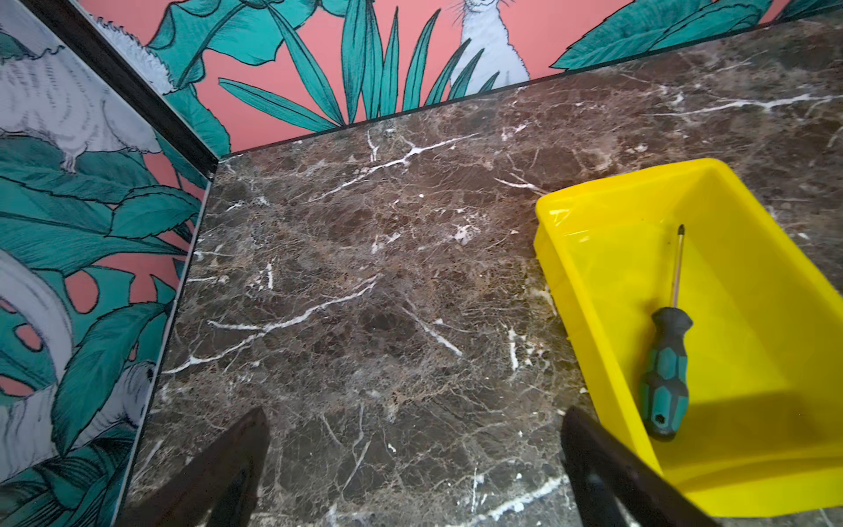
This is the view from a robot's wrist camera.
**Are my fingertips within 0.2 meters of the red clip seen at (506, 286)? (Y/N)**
I don't see a red clip.

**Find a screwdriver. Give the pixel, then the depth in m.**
(665, 360), 0.255 meters

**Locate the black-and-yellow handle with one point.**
I can't see the black-and-yellow handle here.

